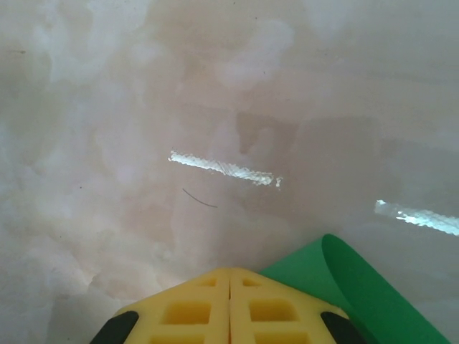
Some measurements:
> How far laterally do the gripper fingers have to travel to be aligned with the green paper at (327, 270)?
2.4 centimeters to the right
